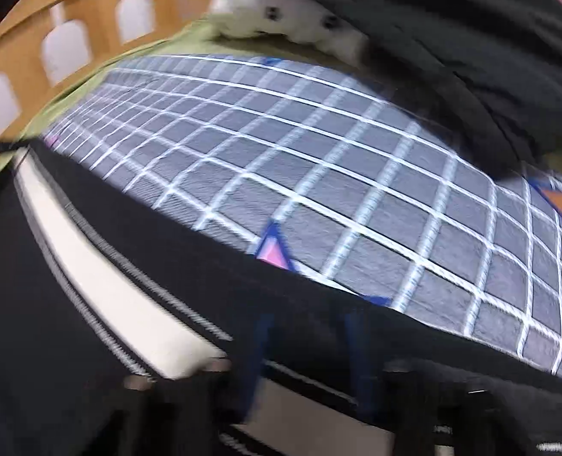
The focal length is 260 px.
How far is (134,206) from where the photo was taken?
16.3 centimetres

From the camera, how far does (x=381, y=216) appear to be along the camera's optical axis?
0.154 m

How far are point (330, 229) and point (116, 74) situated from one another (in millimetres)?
551

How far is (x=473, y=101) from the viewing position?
0.513 ft

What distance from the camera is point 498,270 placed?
0.407 feet

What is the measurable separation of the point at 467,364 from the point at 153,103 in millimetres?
396

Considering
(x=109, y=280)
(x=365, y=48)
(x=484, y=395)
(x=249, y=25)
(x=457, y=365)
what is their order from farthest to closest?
1. (x=249, y=25)
2. (x=365, y=48)
3. (x=109, y=280)
4. (x=457, y=365)
5. (x=484, y=395)

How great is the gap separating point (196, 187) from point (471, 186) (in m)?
0.208

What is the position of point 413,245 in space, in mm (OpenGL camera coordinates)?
(77, -9, -140)

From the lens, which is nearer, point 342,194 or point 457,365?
point 457,365

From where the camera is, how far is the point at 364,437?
0.258ft

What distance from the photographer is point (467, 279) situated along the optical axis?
124mm

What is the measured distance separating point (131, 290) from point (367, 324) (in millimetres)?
121

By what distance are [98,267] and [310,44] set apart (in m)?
0.416

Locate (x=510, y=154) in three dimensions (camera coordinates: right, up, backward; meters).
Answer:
(0.189, 0.067, -0.153)

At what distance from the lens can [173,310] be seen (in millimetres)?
117

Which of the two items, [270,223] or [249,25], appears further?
[249,25]

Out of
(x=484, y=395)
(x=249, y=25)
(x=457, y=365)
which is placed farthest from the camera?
(x=249, y=25)

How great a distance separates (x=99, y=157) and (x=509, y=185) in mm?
404

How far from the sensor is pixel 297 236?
15.0cm

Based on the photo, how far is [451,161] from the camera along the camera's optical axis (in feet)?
0.597

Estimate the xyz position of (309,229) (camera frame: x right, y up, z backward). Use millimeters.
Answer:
(17, -1, -153)

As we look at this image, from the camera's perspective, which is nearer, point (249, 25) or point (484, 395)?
point (484, 395)
